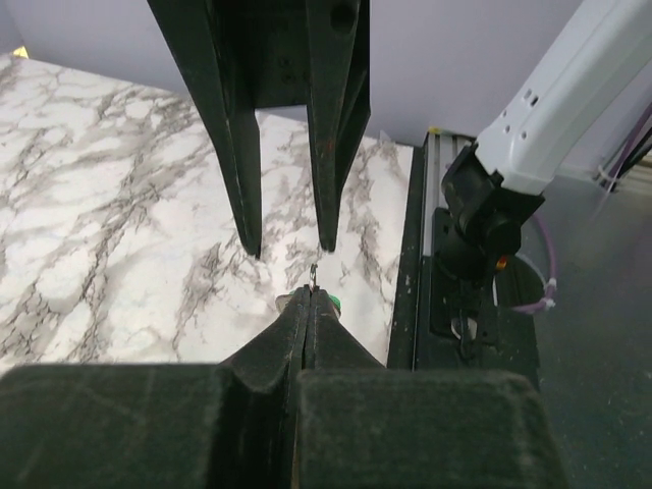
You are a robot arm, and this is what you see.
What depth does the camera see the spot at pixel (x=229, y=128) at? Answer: Around 14.0 cm.
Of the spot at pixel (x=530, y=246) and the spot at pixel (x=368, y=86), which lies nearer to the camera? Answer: The spot at pixel (x=368, y=86).
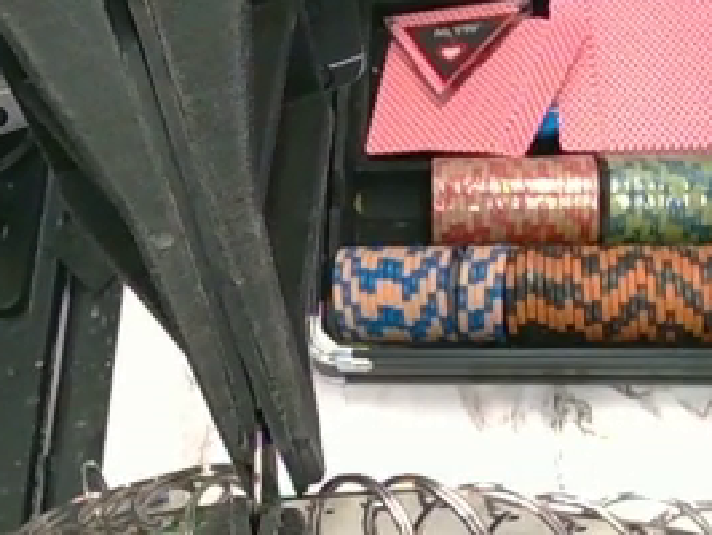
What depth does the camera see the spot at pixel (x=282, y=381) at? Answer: Around 14.2 cm.
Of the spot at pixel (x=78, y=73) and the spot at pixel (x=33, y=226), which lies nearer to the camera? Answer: The spot at pixel (x=78, y=73).
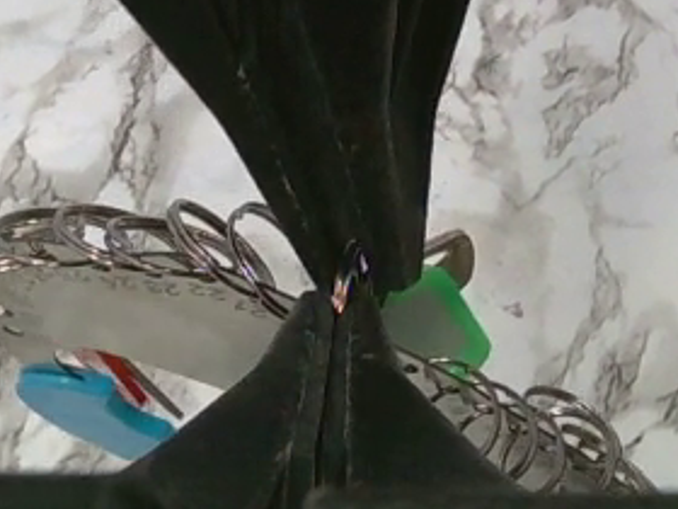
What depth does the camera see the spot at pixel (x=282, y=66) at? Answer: Around 12.3 cm.
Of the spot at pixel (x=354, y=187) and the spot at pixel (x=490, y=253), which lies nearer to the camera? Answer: The spot at pixel (x=354, y=187).
